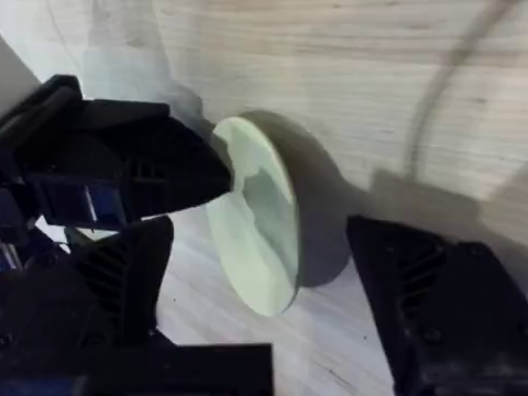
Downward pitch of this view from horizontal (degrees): 40
